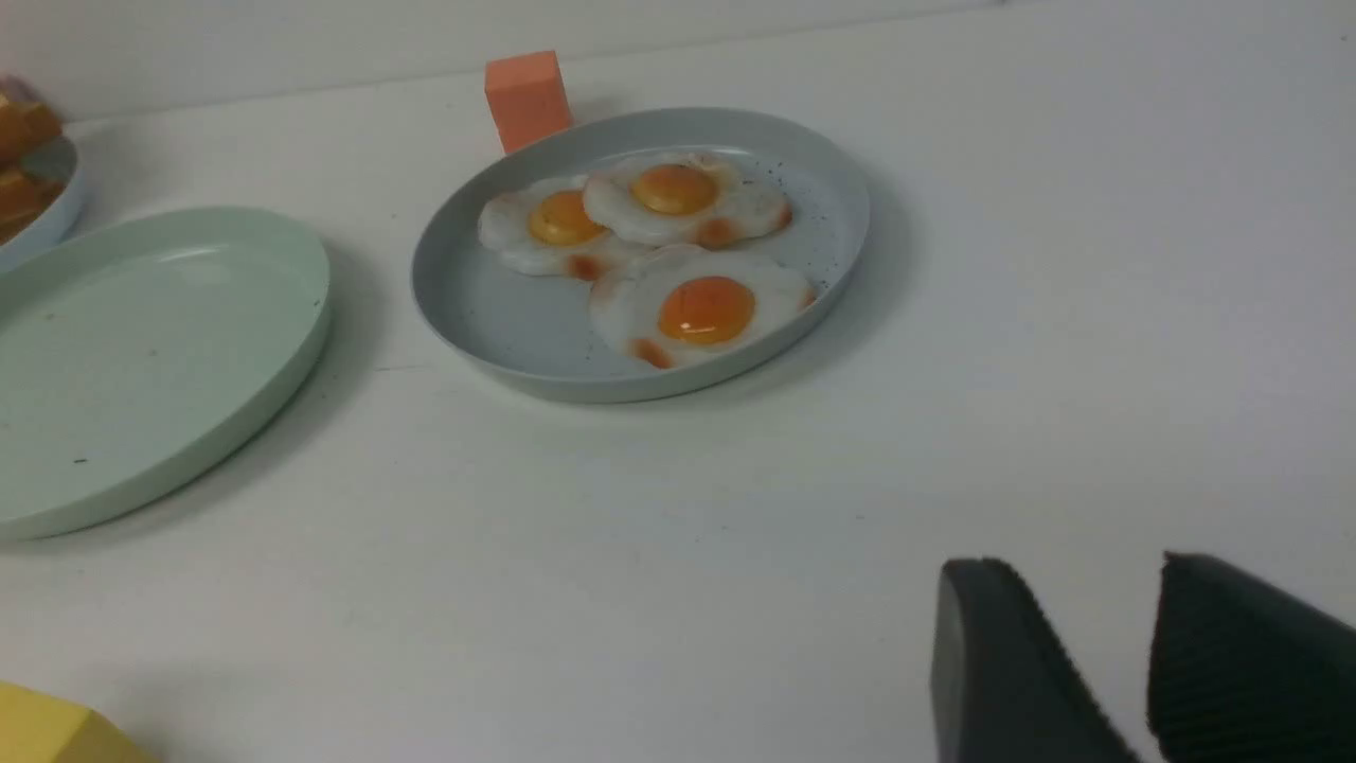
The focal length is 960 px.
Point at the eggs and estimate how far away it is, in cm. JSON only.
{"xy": [705, 307], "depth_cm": 35.8}
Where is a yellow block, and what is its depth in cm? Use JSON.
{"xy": [52, 731], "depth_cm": 23.6}
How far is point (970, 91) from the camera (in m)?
0.470
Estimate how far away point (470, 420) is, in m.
0.351
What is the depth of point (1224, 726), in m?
0.091
